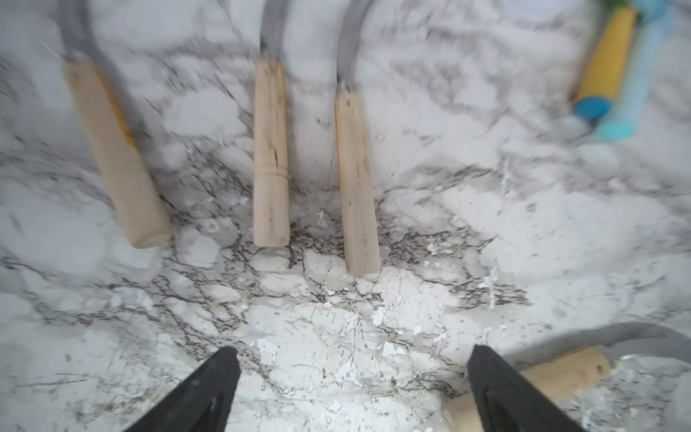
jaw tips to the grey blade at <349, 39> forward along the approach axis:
17.9 cm.
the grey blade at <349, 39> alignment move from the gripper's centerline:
Right: 0.0 cm, then up: 12.2 cm.
